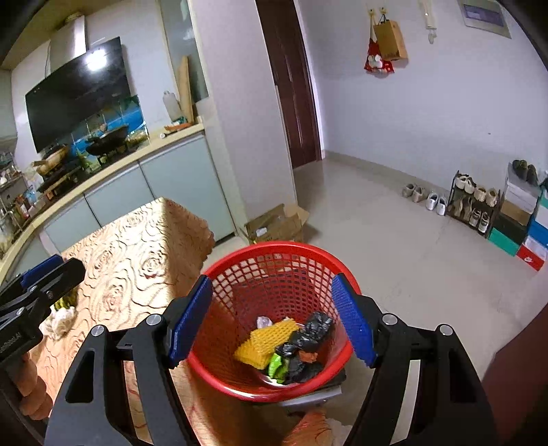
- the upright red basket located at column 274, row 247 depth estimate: 289 mm.
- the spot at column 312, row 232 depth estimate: 1316 mm.
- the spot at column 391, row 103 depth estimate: 1309 mm.
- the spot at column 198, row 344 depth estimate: 201 mm.
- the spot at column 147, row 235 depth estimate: 368 mm.
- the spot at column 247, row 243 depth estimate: 1297 mm.
